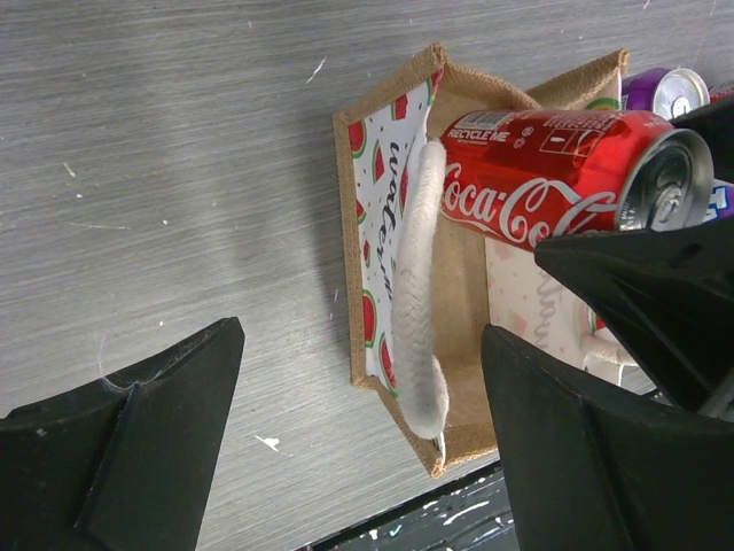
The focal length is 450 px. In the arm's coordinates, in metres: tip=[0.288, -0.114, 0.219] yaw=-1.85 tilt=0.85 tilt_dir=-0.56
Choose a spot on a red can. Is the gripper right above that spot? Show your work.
Red can: at (533, 177)
Where the gripper would land: (280, 279)
Gap right in the image ~ 0.074 m
Gap up in the image ~ 0.055 m
Image right, in the arm's axes = (cos(yaw), sin(yaw)) = (cos(-1.85), sin(-1.85)) = (-0.276, -0.961)
Image up, in the arm's axes = (-sin(yaw), cos(yaw)) = (0.961, -0.276)
Move = gap right * image right + gap up * image up = 0.074 * (-0.276, -0.961) + 0.055 * (0.961, -0.276) = (0.032, -0.086) m
New position = tip + move = (0.288, -0.114) + (0.032, -0.086) = (0.320, -0.200) m
Length of the move = sqrt(0.032**2 + (-0.086)**2) = 0.092 m
Lined up (within 0.02 m)? 0.092 >= 0.02, so no
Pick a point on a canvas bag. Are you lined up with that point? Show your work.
Canvas bag: at (381, 132)
Where the gripper would land: (280, 279)
Gap right in the image ~ 0.047 m
Gap up in the image ~ 0.094 m
Image right, in the arm's axes = (cos(yaw), sin(yaw)) = (cos(-1.85), sin(-1.85)) = (-0.276, -0.961)
Image up, in the arm's axes = (-sin(yaw), cos(yaw)) = (0.961, -0.276)
Move = gap right * image right + gap up * image up = 0.047 * (-0.276, -0.961) + 0.094 * (0.961, -0.276) = (0.077, -0.071) m
New position = tip + move = (0.288, -0.114) + (0.077, -0.071) = (0.365, -0.185) m
Length of the move = sqrt(0.077**2 + (-0.071)**2) = 0.105 m
Lined up (within 0.02 m)? 0.105 >= 0.02, so no
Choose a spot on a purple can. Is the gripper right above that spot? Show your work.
Purple can: at (666, 92)
Where the gripper would land: (280, 279)
Gap right in the image ~ 0.249 m
Gap up in the image ~ 0.135 m
Image right, in the arm's axes = (cos(yaw), sin(yaw)) = (cos(-1.85), sin(-1.85)) = (-0.276, -0.961)
Image up, in the arm's axes = (-sin(yaw), cos(yaw)) = (0.961, -0.276)
Move = gap right * image right + gap up * image up = 0.249 * (-0.276, -0.961) + 0.135 * (0.961, -0.276) = (0.061, -0.277) m
New position = tip + move = (0.288, -0.114) + (0.061, -0.277) = (0.349, -0.391) m
Length of the move = sqrt(0.061**2 + (-0.277)**2) = 0.284 m
Lined up (within 0.02 m)? 0.284 >= 0.02, so no
